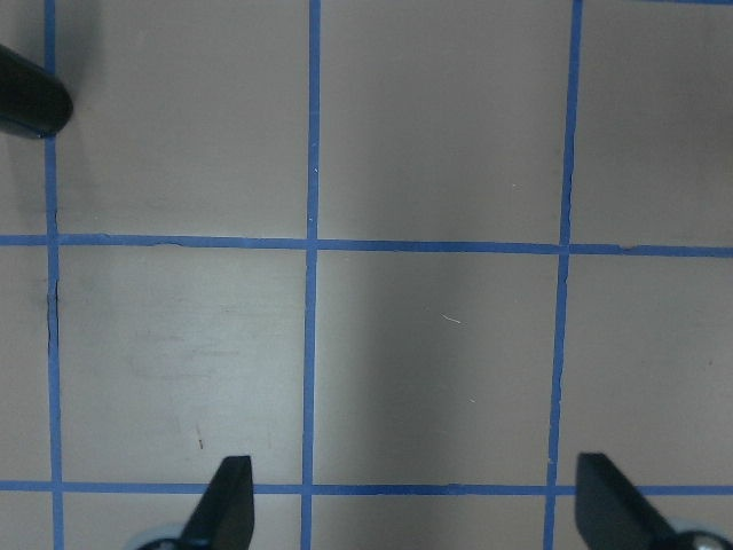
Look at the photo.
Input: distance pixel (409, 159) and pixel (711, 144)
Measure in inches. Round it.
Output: 11 inches
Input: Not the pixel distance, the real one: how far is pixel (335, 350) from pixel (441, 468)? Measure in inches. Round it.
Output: 6 inches
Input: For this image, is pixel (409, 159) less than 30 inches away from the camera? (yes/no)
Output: yes
